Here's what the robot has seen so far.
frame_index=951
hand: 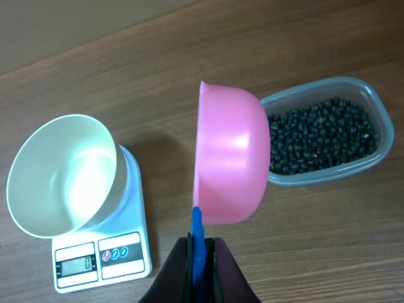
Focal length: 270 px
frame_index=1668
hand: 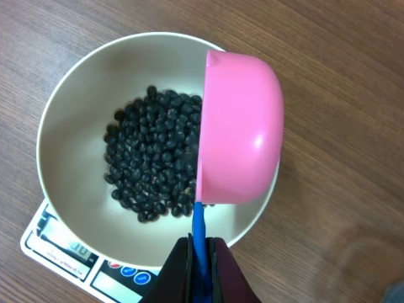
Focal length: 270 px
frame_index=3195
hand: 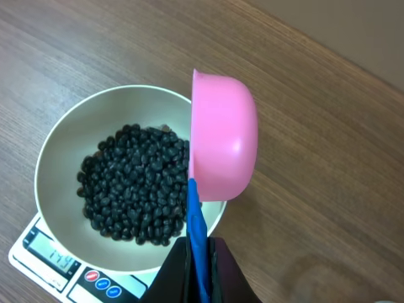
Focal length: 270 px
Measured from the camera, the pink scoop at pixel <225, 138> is 11.2 centimetres away.
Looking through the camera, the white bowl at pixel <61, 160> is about 25.8 centimetres away.
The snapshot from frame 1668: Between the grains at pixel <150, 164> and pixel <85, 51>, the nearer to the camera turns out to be the grains at pixel <150, 164>.
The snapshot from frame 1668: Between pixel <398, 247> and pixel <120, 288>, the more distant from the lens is pixel <398, 247>.
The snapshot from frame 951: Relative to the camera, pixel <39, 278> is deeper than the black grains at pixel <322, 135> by 8.5 centimetres.
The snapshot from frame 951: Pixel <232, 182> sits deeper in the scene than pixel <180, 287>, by 4.9 centimetres.
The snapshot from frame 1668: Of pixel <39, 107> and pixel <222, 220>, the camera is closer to pixel <222, 220>.
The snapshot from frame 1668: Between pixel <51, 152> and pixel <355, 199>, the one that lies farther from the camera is pixel <355, 199>.
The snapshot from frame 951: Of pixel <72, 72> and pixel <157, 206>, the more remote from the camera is pixel <72, 72>.
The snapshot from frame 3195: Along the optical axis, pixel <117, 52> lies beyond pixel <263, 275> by 7.0 centimetres.
